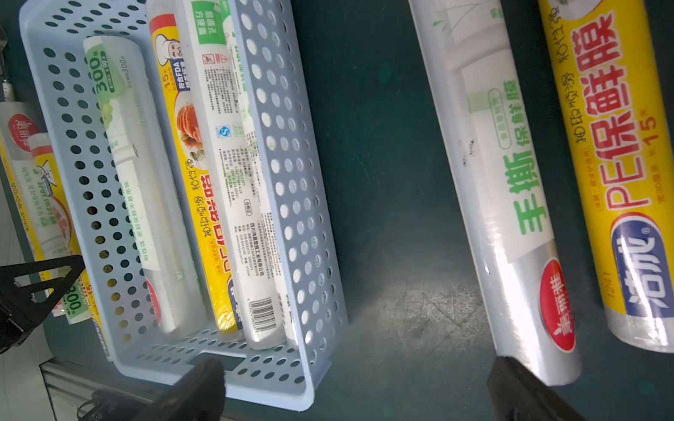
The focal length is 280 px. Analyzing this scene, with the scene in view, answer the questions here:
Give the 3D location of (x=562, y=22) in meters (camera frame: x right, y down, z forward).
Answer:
(0.121, -0.093, 0.148)

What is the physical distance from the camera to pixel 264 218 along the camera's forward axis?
0.239m

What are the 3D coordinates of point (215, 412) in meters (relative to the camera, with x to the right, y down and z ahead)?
(-0.039, 0.061, 0.093)

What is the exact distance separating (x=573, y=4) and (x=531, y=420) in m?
0.180

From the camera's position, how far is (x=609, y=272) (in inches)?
6.14

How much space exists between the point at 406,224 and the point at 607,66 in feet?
0.484

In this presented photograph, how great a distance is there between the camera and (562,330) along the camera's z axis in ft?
0.525

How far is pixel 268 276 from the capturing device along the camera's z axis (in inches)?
10.24

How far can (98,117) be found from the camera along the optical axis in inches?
12.64

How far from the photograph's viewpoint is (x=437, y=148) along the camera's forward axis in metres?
0.217

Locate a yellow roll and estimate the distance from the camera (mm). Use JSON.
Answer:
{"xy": [622, 167], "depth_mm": 140}

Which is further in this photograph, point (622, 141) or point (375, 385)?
point (375, 385)

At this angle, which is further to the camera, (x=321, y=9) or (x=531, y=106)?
(x=321, y=9)

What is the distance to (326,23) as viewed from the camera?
0.242 metres

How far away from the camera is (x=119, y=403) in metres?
0.475

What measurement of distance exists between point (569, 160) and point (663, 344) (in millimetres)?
108

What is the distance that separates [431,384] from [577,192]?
0.602 ft

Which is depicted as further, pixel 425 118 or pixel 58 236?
pixel 58 236

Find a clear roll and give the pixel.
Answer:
[499,167]
